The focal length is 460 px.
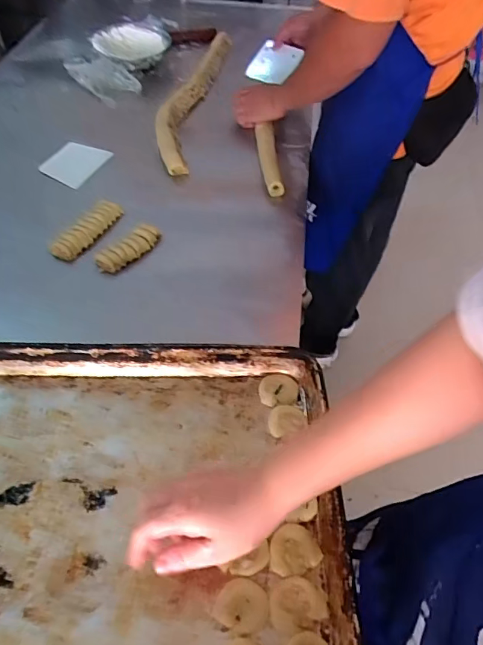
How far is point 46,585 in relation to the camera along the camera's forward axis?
1.441 ft

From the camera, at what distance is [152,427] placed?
1.780 ft

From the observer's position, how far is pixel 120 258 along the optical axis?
74.6cm

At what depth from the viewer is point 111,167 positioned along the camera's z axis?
949mm

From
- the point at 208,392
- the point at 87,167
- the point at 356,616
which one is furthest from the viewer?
the point at 87,167

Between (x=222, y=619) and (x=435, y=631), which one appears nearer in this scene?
(x=435, y=631)

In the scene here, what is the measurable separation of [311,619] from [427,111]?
80.5 cm

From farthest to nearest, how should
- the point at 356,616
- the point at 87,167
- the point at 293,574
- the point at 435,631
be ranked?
the point at 87,167, the point at 293,574, the point at 356,616, the point at 435,631

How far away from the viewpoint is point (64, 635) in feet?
1.356

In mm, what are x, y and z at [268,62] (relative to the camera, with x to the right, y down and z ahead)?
(63, -606, 1068)

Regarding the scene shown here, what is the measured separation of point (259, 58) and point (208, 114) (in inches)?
7.33

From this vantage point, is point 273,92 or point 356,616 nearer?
point 356,616

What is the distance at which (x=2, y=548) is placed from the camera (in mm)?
459

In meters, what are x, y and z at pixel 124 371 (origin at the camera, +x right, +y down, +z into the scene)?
(-0.150, 0.063, 0.585)

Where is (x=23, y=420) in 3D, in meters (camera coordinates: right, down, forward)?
(-0.260, 0.117, 0.545)

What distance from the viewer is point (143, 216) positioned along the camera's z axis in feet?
2.735

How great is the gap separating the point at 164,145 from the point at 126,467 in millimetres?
667

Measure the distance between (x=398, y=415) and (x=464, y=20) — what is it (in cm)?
70.5

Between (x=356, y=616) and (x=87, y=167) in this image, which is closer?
(x=356, y=616)

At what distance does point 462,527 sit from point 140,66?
123.0 cm

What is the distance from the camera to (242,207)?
2.858 ft

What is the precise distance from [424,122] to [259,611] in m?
0.821

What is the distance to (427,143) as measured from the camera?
0.887 metres
